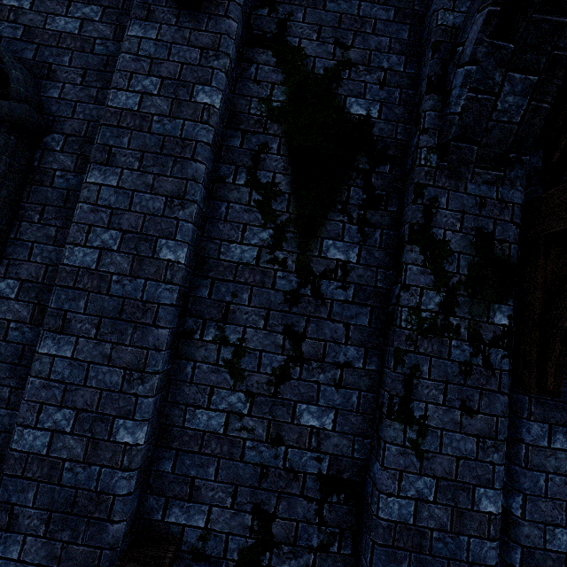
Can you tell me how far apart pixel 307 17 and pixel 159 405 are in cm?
421

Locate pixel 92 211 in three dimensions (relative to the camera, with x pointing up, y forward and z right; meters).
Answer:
(0.63, 2.46, -1.66)

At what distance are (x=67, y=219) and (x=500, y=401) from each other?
4.19 m

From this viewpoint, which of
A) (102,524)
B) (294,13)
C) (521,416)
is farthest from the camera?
(294,13)

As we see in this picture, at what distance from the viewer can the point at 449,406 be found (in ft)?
7.55

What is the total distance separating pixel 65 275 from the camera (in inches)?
93.9

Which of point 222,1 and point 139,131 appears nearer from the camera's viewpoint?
point 139,131

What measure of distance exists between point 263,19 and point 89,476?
4.61 m

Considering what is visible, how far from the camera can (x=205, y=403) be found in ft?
8.37

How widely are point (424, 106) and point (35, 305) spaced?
4.08 metres

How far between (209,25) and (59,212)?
2300 millimetres

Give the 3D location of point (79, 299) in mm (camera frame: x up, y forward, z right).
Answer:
(-137, 2361, -1701)

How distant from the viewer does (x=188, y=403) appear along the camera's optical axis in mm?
2549

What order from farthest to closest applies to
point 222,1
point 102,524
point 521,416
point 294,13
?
point 294,13
point 222,1
point 521,416
point 102,524

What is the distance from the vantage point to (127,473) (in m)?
2.20

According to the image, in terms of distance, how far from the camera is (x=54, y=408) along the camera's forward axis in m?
2.25

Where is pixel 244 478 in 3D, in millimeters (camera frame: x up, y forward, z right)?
(-1707, 2477, -344)

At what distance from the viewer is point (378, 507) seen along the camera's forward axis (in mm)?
2217

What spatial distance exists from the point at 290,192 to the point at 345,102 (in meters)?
1.15

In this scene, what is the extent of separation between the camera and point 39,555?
6.95 feet

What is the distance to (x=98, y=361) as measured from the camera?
7.55ft

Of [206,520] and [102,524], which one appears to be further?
[206,520]

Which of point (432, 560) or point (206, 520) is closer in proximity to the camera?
point (432, 560)
